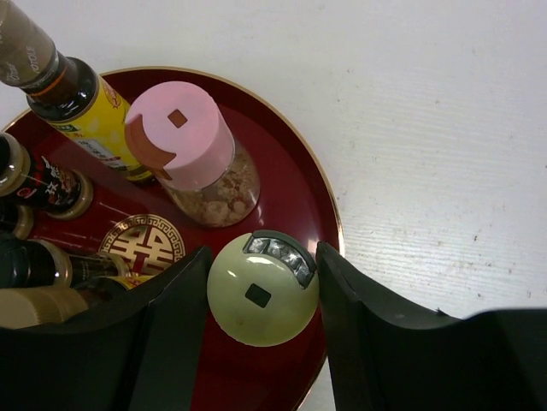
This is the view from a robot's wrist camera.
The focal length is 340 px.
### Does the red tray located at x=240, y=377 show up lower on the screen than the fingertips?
yes

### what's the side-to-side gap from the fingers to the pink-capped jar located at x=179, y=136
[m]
left: 0.039

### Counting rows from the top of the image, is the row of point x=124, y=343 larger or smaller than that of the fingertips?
larger

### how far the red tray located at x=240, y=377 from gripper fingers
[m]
0.128

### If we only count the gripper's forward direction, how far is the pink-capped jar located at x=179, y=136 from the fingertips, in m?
0.045

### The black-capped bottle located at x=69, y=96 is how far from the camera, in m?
0.164

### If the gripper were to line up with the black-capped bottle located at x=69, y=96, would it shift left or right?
left

